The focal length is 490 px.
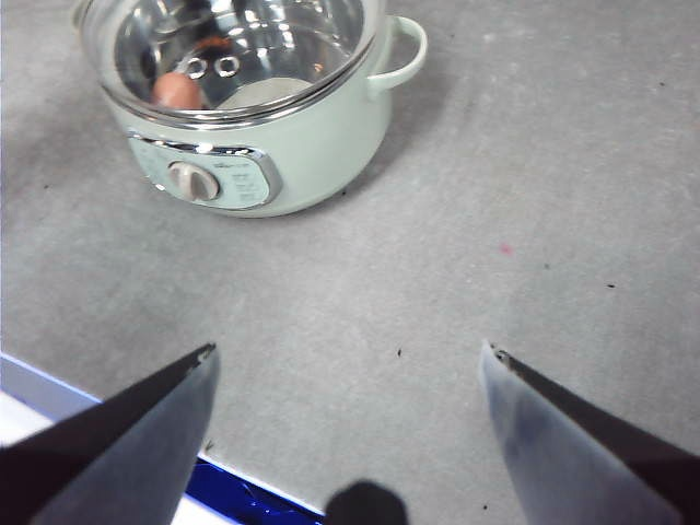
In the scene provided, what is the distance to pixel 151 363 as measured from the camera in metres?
0.40

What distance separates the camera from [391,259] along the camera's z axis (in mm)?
435

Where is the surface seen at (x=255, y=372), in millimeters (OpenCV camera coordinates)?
(-83, 90, 397)

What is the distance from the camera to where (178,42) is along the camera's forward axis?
445 millimetres

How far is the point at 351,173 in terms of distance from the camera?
1.434 feet

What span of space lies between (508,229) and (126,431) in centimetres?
40.2

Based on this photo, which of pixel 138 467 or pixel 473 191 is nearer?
pixel 138 467

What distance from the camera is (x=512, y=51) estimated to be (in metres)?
0.54

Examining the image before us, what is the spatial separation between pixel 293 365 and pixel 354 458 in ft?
0.28

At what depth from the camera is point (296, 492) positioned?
1.166ft

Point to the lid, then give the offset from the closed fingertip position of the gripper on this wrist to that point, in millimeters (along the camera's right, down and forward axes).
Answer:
(275, 45), offset (-82, -237, 350)

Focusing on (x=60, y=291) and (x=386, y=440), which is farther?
(x=60, y=291)

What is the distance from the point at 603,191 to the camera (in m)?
0.45

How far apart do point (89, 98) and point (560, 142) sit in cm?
49.8

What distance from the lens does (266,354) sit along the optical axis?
40.3 centimetres

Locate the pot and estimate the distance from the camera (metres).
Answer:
[318,143], 0.378 metres

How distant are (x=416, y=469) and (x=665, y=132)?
39.4 cm

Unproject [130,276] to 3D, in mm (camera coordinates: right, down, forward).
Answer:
(-204, 14, 442)

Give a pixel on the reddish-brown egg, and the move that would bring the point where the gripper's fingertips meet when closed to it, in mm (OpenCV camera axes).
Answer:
(176,90), offset (-155, -172, 289)

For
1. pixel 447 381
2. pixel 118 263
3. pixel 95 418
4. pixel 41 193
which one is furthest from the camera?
pixel 41 193
